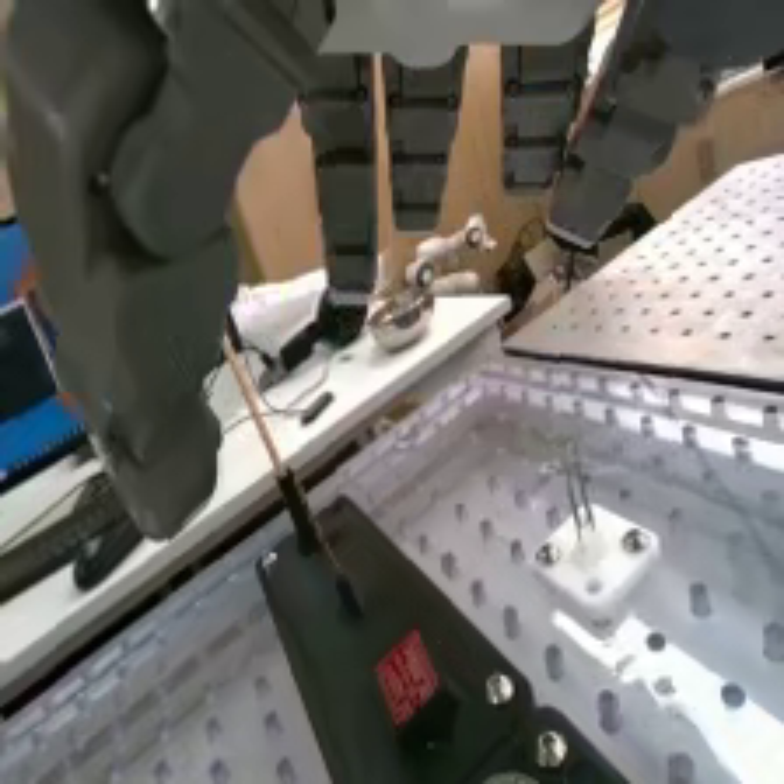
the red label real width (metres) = 0.018
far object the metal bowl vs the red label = metal bowl
